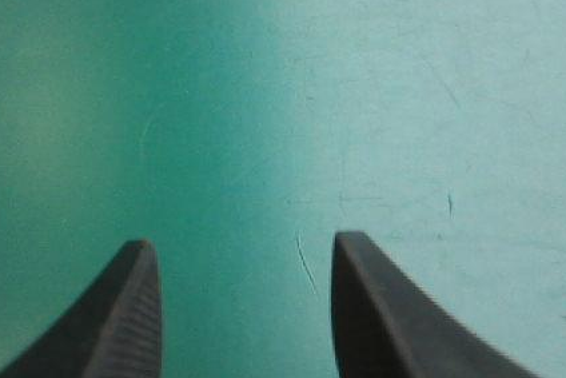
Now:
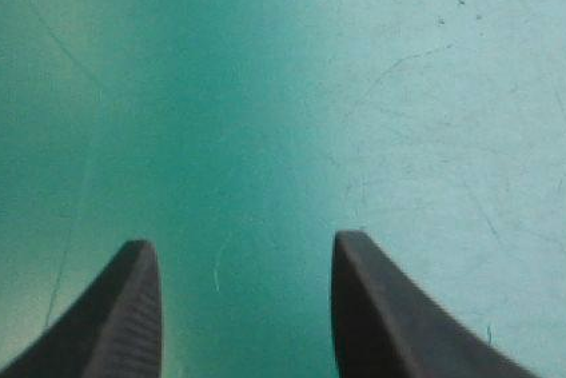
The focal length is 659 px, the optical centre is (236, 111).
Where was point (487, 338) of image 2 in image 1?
[451, 206]
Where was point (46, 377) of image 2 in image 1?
on the gripper
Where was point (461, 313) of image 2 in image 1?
[420, 181]
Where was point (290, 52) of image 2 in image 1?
out of view
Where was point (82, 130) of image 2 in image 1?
[9, 8]
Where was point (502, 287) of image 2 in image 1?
[467, 154]
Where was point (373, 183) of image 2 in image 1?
[325, 55]
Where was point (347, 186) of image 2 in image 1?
[297, 58]
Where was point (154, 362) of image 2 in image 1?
on the gripper
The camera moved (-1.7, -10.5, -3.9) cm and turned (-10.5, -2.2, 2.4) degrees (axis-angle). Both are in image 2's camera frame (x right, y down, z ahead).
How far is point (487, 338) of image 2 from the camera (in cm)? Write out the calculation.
Match in image 1: (451, 206)
Lens distortion: small
With the camera's turn undone = (451, 206) rotated by (10.5, 2.2, -2.4) degrees = (479, 75)
Disparity in y = 75 - 338 = -263 px
Pixels from centre = 75 - 111 = -36 px
Depth = (focal length * move down - pixels from centre * move ahead) / disparity = (659 * (-10.5) - (-36) * (-3.9)) / (-263) = (-6919.5 - 140.4) / (-263) = -7059.9 / (-263) = 26.8 cm
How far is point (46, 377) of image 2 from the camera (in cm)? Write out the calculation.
Match in image 1: it moves with the camera, so can't triangulate
Depth ≈ 7.6 cm
